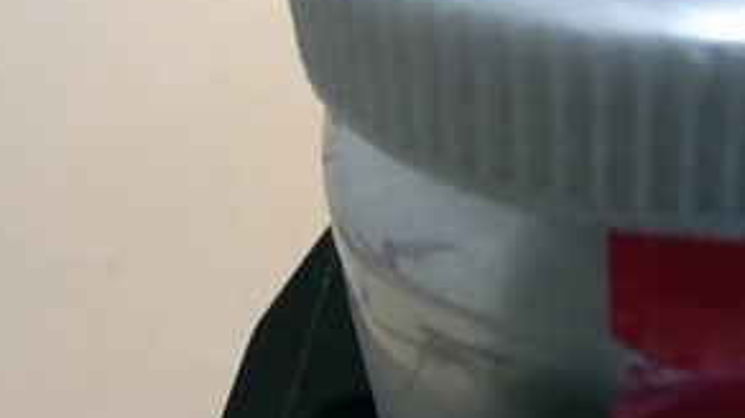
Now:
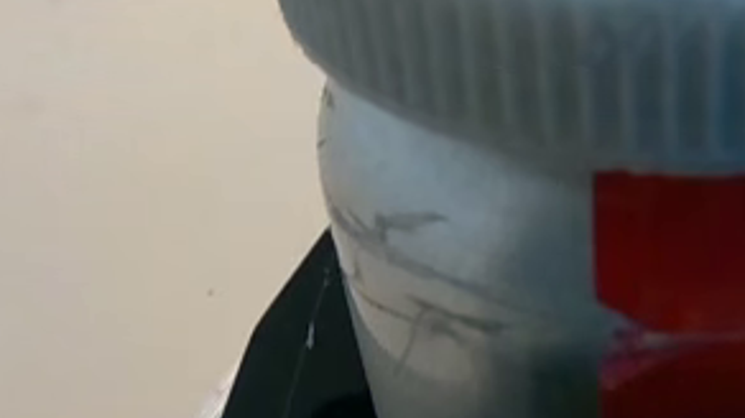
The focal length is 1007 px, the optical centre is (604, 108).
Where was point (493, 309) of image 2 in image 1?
moved
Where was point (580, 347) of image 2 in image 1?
on the gripper
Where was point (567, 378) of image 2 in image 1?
on the gripper
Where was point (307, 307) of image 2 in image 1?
on the gripper
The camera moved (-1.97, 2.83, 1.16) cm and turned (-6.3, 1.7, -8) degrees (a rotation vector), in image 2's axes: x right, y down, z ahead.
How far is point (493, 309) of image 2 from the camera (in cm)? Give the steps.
In image 1: it moved, so can't triangulate
Depth by eye ≈ 6.4 cm
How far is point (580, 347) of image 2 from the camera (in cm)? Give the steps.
In image 1: it moves with the camera, so can't triangulate
Depth by eye ≈ 6.2 cm
